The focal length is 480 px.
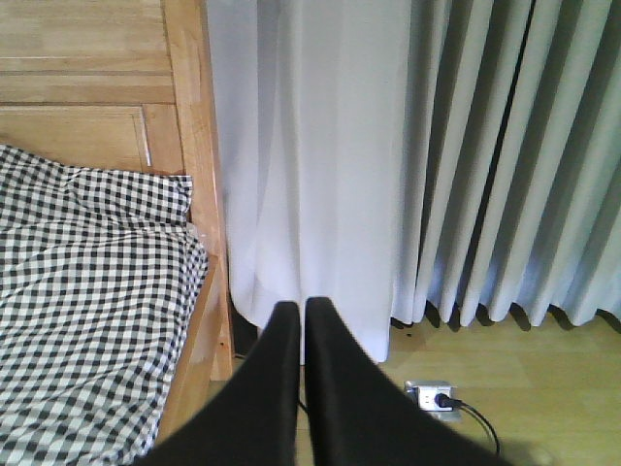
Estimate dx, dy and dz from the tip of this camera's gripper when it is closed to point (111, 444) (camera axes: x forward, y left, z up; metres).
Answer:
(0.393, 0.201, -0.214)

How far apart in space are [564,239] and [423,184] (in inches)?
16.74

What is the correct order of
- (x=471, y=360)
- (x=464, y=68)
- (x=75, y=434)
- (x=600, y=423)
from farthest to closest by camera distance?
(x=471, y=360)
(x=600, y=423)
(x=464, y=68)
(x=75, y=434)

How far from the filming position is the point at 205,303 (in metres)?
0.932

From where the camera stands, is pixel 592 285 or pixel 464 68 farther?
pixel 592 285

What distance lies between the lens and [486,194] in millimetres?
1234

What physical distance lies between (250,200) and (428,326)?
2.359ft

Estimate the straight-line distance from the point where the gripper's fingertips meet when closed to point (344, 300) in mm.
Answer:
1081

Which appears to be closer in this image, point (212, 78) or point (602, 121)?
point (212, 78)

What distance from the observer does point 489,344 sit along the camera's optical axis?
1.402 metres

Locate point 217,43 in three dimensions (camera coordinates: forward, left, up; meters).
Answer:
(0.975, 0.167, 0.344)

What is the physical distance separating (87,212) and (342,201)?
20.84 inches

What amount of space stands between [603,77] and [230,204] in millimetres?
894

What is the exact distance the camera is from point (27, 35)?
0.854m

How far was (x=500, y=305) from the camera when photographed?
1.398 meters

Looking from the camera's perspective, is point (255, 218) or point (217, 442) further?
point (255, 218)

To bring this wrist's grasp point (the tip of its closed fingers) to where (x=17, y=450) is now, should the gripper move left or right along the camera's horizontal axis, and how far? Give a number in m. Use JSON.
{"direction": "left", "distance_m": 0.283}

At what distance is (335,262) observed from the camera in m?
1.145

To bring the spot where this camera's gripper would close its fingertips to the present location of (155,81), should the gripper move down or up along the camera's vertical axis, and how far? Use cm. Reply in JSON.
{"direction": "up", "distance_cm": 27.3}

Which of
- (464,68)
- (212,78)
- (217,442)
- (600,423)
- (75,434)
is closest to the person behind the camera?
(217,442)

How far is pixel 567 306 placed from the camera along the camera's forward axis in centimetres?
144.1

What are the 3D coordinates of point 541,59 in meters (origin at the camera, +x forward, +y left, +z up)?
(1.051, -0.522, 0.333)

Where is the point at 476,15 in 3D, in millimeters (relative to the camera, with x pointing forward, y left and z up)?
(1001, -364, 410)

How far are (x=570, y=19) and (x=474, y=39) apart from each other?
0.214m

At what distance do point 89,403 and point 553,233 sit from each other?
3.895 ft

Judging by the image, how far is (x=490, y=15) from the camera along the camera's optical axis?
100.9 centimetres

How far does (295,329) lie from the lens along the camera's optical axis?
0.100 m
